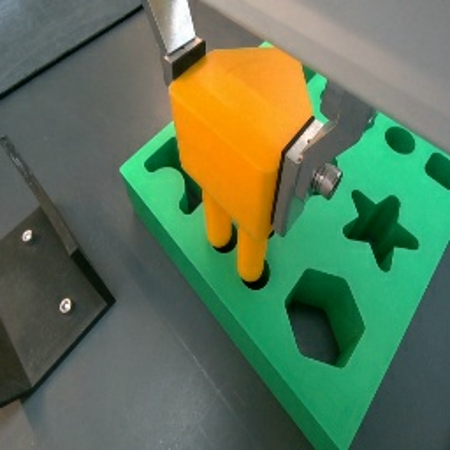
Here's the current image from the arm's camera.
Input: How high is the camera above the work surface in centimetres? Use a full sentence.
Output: The lens's height over the work surface is 23.3 cm.
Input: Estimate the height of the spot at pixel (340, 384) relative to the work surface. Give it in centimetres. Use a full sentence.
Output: The spot at pixel (340, 384) is 5.0 cm above the work surface.
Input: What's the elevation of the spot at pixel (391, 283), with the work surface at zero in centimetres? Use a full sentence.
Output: Relative to the work surface, the height of the spot at pixel (391, 283) is 5.0 cm.
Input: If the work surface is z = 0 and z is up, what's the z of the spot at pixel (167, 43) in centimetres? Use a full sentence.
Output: The spot at pixel (167, 43) is 15.8 cm above the work surface.
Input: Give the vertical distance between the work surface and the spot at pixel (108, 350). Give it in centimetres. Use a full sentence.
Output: Measured up from the work surface, the spot at pixel (108, 350) is at 0.0 cm.
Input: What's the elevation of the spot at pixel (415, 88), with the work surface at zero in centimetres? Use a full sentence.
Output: Measured up from the work surface, the spot at pixel (415, 88) is at 19.3 cm.
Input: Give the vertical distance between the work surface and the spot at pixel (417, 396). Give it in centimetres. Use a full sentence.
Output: The spot at pixel (417, 396) is 0.0 cm above the work surface.
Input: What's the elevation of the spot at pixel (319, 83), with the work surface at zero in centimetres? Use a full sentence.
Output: Relative to the work surface, the height of the spot at pixel (319, 83) is 4.9 cm.
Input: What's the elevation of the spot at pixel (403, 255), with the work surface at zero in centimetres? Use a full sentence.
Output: Measured up from the work surface, the spot at pixel (403, 255) is at 4.9 cm.
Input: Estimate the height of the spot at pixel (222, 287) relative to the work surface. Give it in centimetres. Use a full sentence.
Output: The spot at pixel (222, 287) is 4.9 cm above the work surface.
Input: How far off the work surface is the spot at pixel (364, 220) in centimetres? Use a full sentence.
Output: The spot at pixel (364, 220) is 3.0 cm above the work surface.
